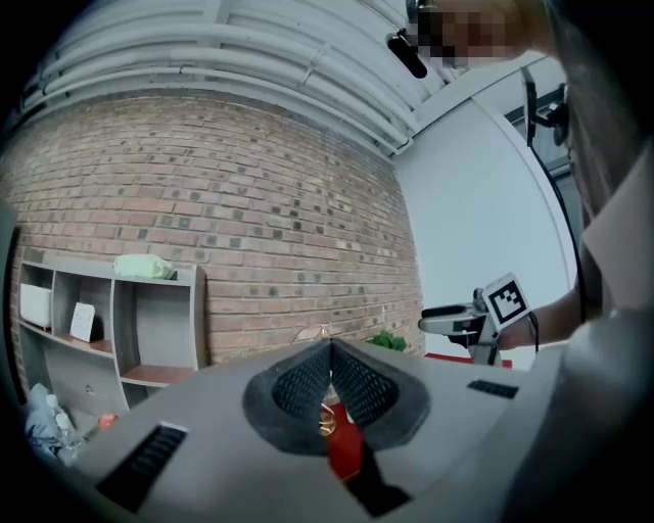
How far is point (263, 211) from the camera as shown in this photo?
2.034 feet

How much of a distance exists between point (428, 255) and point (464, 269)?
30.7cm

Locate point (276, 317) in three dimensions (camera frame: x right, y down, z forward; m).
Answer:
(-0.194, 0.211, 0.559)

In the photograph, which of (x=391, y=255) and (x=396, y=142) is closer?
(x=391, y=255)

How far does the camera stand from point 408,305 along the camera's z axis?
101.4 centimetres

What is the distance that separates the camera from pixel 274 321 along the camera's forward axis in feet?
1.808

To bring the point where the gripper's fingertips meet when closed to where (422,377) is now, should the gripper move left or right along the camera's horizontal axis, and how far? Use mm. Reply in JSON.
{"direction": "right", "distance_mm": 33}

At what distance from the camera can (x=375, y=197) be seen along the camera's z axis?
108.8cm

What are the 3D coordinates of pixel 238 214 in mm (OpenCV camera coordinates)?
(-359, -198, 564)

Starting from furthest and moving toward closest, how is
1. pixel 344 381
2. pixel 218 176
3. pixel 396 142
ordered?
pixel 396 142
pixel 218 176
pixel 344 381

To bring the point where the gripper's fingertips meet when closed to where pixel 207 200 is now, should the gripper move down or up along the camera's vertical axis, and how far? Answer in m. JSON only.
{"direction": "up", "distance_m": 0.301}

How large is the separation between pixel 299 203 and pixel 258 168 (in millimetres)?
277

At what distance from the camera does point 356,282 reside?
80.2cm

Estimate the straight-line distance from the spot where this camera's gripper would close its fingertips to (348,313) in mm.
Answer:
663

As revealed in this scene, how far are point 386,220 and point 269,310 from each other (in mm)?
994

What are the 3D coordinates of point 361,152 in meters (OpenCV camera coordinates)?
(0.302, -0.967, 1.175)

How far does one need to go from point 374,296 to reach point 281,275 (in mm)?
537

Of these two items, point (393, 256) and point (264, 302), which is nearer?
point (264, 302)

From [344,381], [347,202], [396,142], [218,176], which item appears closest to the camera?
[344,381]

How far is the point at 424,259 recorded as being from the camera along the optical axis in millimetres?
1177

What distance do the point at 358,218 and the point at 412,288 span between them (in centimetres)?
68.2

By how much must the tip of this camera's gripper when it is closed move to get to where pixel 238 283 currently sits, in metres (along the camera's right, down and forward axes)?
(-0.330, 0.024, 0.407)

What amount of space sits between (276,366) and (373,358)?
5.1 centimetres

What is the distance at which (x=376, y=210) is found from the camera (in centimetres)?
104.8

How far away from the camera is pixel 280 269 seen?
2.003 feet

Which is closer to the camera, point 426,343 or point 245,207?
point 245,207

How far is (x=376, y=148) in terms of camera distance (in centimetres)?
137.7
